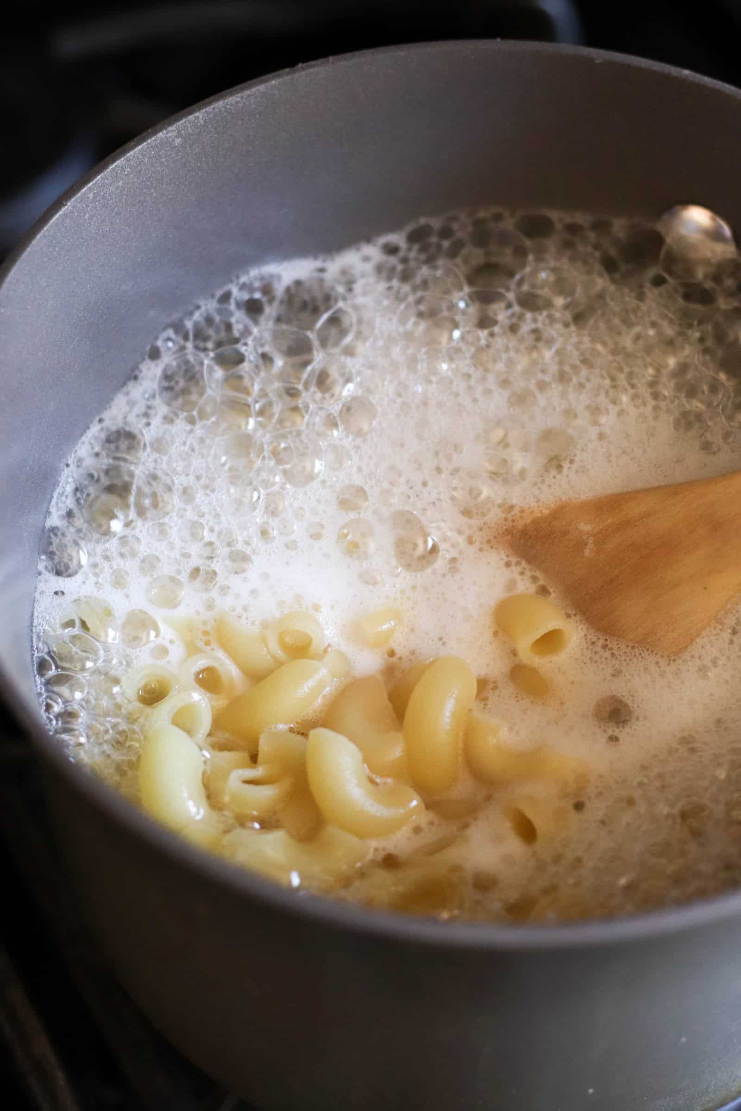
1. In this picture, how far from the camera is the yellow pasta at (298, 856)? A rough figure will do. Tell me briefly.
Depth: 14 in.
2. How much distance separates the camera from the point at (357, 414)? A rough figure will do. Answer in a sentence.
That's 17 in.
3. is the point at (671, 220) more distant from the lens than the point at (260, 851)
yes
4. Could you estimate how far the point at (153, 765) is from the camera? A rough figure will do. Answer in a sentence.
The depth is 14 in.
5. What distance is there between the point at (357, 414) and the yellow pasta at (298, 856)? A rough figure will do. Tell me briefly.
About 5 in.
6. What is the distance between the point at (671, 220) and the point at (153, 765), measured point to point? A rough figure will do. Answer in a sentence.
The distance is about 8 in.
